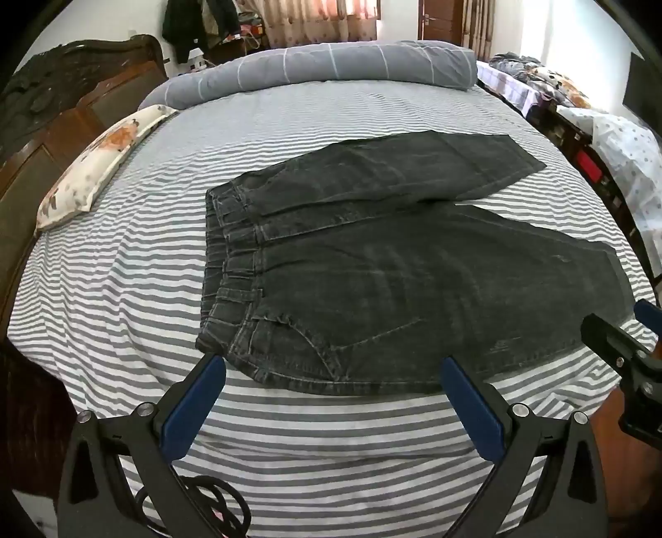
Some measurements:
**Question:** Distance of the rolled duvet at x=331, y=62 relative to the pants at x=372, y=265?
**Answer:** 92.7 cm

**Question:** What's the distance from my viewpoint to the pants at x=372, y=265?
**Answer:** 30.5 cm

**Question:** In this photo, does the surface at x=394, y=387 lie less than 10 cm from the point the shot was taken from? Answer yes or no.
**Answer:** No

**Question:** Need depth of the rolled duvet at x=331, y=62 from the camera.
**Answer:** 72.3 cm

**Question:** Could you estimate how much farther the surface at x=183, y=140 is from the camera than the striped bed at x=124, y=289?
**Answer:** 26.2 cm

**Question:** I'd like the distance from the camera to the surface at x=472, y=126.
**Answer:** 54.2 cm

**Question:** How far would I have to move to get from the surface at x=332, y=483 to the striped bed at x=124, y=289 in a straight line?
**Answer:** 39.8 cm

